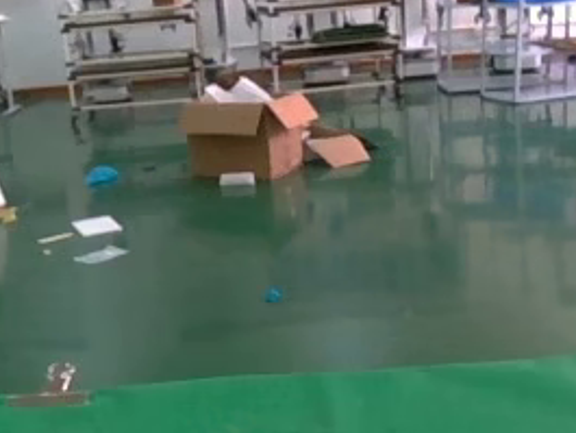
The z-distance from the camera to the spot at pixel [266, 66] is 661.6 centimeters.
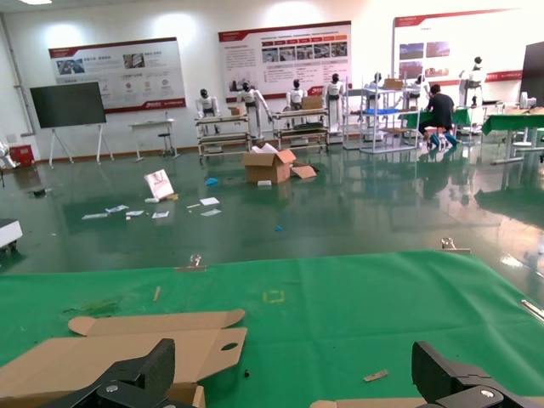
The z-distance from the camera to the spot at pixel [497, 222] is 297.9 centimeters.
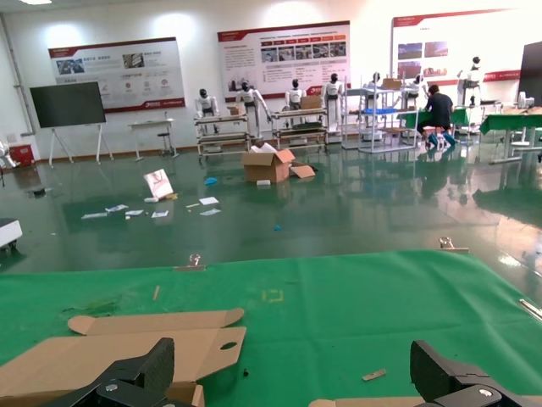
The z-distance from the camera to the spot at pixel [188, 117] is 702.9 centimeters.
